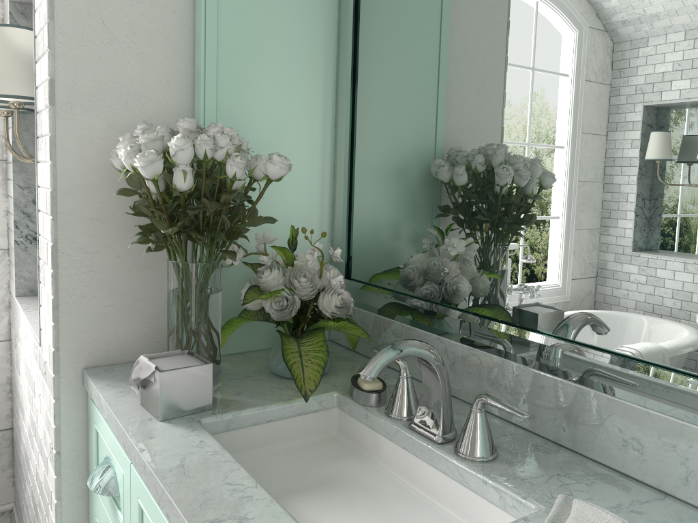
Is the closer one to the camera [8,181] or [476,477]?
[476,477]

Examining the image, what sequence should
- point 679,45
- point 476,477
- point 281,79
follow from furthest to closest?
point 281,79 > point 476,477 > point 679,45

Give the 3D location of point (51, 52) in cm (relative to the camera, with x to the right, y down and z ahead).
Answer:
(-71, -44, 145)

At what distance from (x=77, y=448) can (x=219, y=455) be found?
68 cm

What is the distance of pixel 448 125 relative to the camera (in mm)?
1449

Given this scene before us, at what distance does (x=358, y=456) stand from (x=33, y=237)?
5.32ft

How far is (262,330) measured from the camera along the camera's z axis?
1776mm

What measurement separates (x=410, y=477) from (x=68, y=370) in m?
0.91

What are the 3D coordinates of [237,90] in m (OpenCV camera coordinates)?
(-0.31, -0.40, 1.66)

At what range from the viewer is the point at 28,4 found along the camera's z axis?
7.27ft

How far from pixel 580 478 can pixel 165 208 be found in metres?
0.99

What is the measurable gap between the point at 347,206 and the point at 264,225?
0.26 m

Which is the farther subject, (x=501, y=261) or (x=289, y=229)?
(x=289, y=229)

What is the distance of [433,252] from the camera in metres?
1.51

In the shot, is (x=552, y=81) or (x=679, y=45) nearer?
(x=679, y=45)

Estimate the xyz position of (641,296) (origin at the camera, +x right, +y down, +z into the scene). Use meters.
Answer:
(0.51, 0.11, 1.06)

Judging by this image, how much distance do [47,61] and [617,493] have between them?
1521 millimetres

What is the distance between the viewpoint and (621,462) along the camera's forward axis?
1083 mm

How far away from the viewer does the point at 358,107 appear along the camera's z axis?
176cm

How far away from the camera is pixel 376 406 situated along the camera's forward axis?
1367mm

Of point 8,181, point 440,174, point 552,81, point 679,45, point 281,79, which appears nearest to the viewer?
point 679,45

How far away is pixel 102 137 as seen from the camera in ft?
5.03

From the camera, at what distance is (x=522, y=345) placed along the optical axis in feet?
4.14
